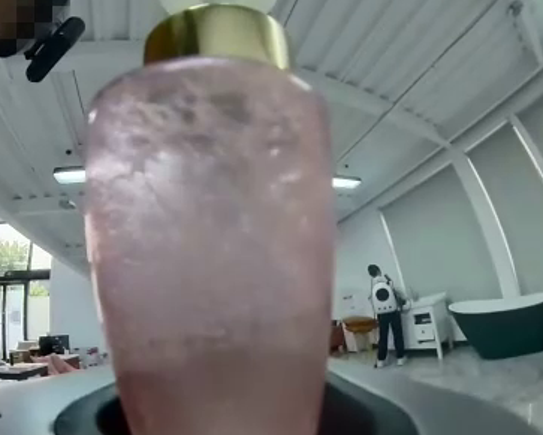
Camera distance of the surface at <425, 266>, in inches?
~130.4 inches
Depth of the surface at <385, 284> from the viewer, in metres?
~3.051 metres
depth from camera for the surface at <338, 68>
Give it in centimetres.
~180.4 centimetres
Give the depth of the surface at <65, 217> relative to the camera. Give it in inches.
~101.3 inches
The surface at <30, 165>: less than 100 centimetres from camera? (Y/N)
N
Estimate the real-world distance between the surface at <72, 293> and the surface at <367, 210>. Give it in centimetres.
~723.1 centimetres
